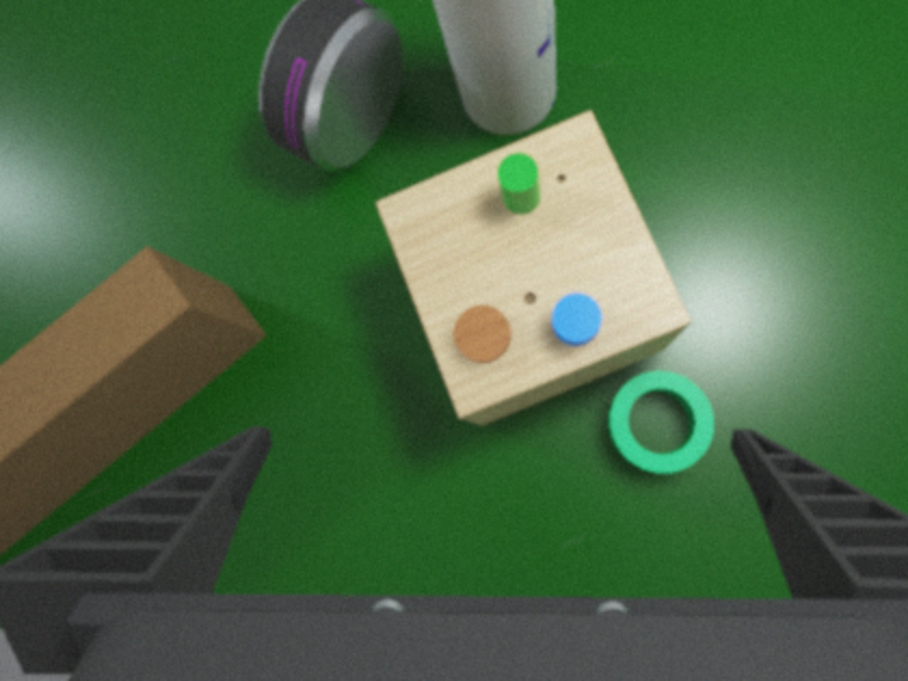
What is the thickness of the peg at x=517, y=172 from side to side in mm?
Around 16 millimetres
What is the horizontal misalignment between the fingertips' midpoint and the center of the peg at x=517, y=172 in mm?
Around 105 millimetres
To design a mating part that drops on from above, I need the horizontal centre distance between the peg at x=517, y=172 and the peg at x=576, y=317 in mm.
Around 60 millimetres
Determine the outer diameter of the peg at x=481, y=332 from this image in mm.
Around 24 millimetres
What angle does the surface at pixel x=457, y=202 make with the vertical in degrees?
Around 90 degrees
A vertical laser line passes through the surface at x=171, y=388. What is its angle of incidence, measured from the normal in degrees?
Around 90 degrees
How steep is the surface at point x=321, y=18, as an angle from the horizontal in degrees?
Around 17 degrees
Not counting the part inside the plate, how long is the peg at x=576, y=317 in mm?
Around 14 millimetres
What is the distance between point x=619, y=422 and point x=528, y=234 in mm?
Around 106 millimetres
